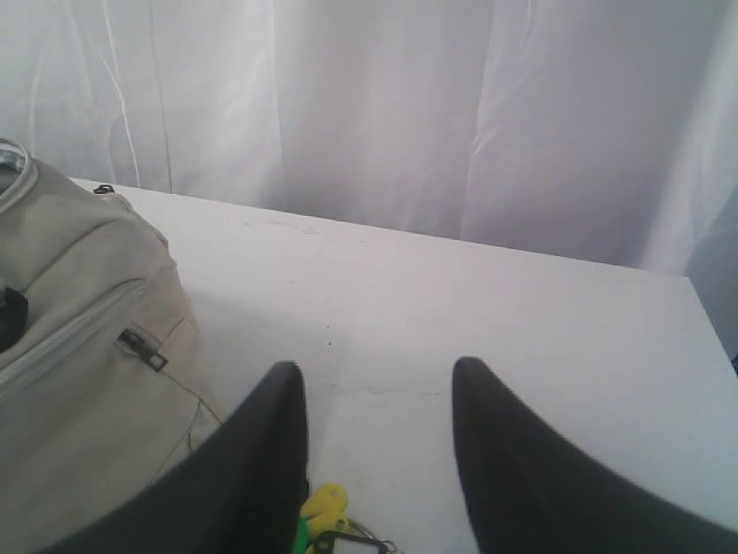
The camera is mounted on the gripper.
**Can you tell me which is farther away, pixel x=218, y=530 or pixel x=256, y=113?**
Pixel x=256, y=113

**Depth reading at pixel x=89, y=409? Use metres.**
0.354m

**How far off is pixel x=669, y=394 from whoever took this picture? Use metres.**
0.506m

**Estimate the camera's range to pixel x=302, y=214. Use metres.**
0.801m

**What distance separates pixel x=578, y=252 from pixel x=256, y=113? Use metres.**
0.458m

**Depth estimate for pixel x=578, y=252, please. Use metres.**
0.753m

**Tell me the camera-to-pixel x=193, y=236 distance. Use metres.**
0.657m

